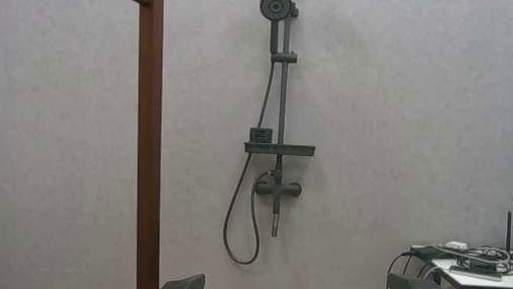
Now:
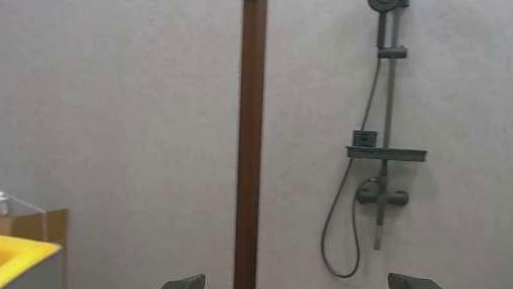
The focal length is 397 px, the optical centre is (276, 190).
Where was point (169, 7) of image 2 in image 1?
out of view
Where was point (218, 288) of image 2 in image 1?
[123, 283]
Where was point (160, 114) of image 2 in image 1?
[54, 108]
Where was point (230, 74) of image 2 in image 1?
[130, 70]
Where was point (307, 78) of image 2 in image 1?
[206, 77]
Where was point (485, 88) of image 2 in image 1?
[362, 92]
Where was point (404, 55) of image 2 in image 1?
[295, 60]
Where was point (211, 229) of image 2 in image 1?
[114, 224]
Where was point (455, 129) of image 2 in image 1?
[338, 127]
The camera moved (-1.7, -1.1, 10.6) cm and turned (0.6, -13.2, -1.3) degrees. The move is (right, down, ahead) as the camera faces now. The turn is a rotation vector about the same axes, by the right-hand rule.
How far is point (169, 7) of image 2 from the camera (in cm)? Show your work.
Same point in image 1: out of view, so can't triangulate
Depth ≈ 165.9 cm
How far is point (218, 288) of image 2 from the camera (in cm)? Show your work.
Same point in image 1: (123, 283)
Lens distortion: small
Corrected for the turn = (123, 283) rotated by (-0.6, 13.2, 1.3) degrees = (219, 280)
Shift in y = 280 - 288 = -8 px, too small to triangulate
Depth ≈ 170.4 cm
